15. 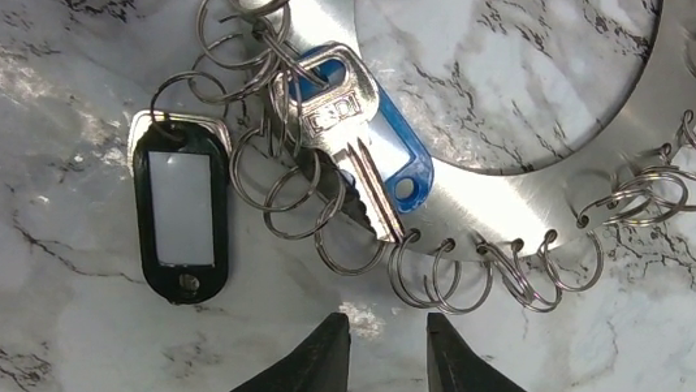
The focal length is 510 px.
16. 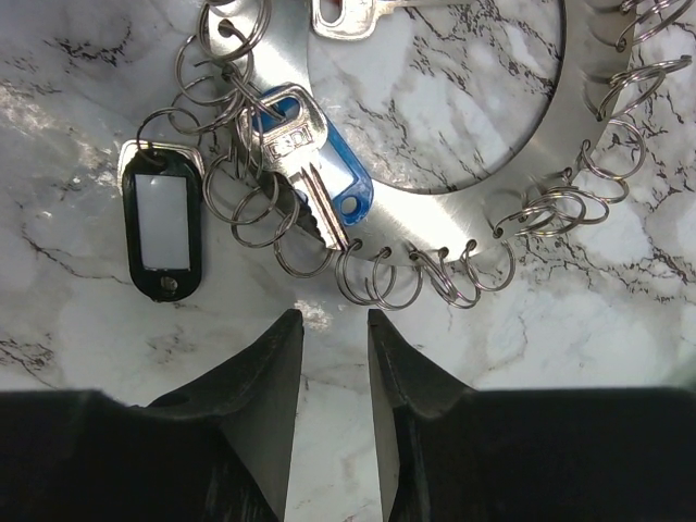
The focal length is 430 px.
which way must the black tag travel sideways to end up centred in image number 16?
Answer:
Right.
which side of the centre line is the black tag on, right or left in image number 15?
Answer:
Left.
